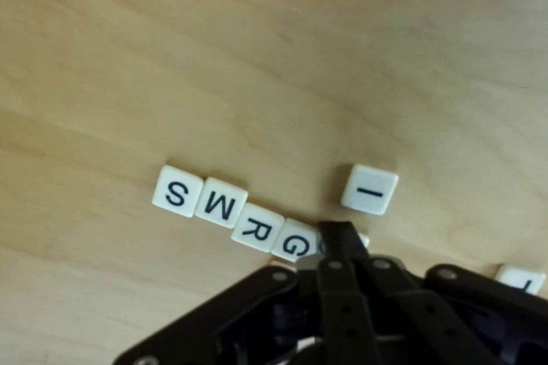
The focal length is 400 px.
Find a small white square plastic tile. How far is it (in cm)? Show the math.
Position in the image: (259, 225)
Edges: (238, 220), (277, 235)
Apparent size = sqrt((277 - 238)^2 + (235 - 220)^2) = 42 px
Actual size ≈ 1.8 cm
Depth = focal length * actual size / apparent size = 400 * 1.8 / 42 = 17.1 cm
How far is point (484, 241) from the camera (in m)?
0.175
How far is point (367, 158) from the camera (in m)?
0.161
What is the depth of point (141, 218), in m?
0.180
